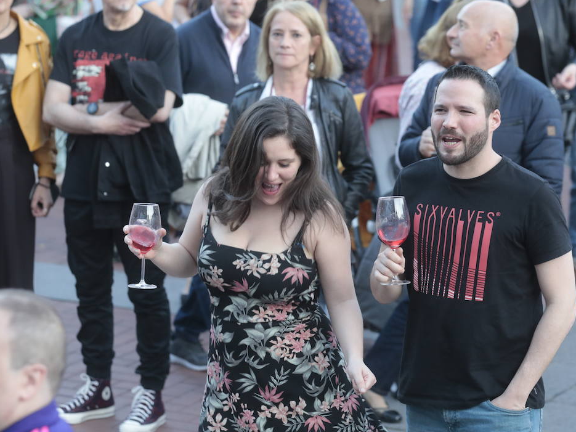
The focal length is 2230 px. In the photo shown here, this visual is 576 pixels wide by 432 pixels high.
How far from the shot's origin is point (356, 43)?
1548 cm

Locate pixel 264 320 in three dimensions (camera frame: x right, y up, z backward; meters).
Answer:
(-0.08, -0.36, -7.64)

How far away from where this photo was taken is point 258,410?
24.9ft

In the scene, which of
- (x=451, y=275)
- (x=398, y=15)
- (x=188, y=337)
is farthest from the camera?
(x=398, y=15)

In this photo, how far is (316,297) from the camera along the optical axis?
7.87m

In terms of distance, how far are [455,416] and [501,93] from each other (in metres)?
3.65

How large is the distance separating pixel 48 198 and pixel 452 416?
5.29m

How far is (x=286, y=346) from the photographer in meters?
7.61

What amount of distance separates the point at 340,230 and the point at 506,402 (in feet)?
3.56

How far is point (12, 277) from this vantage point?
12083 mm

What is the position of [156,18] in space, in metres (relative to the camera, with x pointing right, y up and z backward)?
(-0.70, 1.05, -11.85)

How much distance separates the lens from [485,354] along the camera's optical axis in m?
7.20

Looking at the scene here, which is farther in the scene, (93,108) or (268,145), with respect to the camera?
(93,108)

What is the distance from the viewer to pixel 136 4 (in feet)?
39.2

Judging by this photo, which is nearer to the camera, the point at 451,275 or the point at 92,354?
the point at 451,275

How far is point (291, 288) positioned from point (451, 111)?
864 mm

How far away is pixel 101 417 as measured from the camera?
12.0m

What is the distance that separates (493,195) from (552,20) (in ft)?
25.8

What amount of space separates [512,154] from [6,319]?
19.6 ft

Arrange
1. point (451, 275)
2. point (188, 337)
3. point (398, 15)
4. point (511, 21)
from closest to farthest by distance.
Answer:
point (451, 275)
point (511, 21)
point (188, 337)
point (398, 15)

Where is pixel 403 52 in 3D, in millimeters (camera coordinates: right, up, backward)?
(1460, 2077, -28281)

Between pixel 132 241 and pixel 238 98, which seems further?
pixel 238 98

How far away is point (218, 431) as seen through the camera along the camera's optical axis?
25.1 ft
